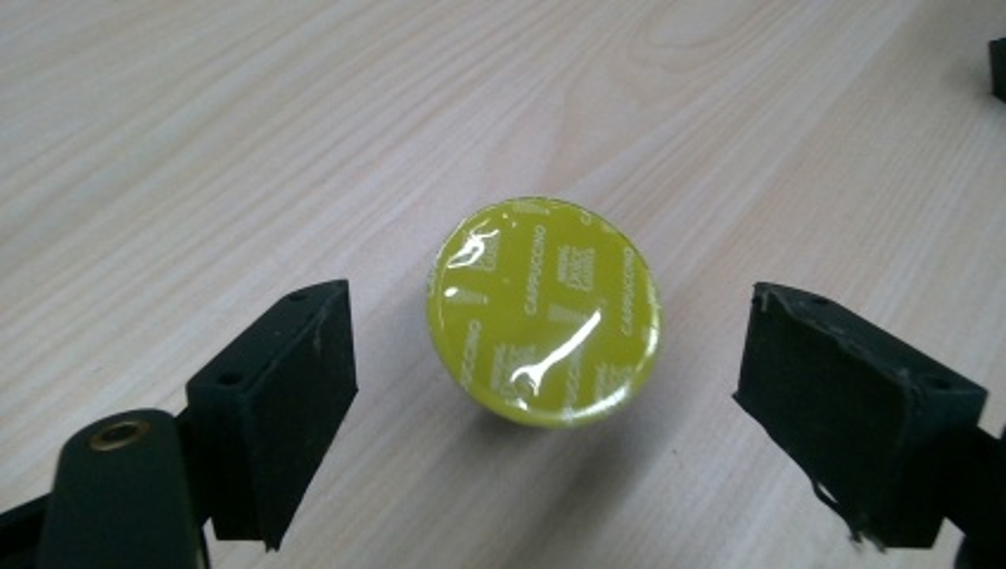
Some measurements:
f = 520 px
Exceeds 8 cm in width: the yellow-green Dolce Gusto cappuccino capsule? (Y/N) N
